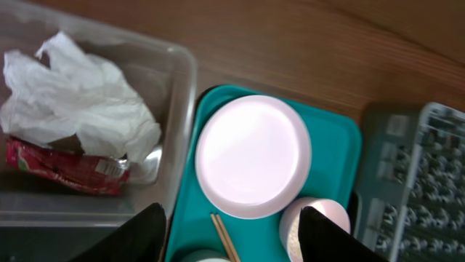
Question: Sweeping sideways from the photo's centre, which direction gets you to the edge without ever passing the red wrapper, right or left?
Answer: Right.

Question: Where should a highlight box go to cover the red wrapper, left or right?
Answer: Left.

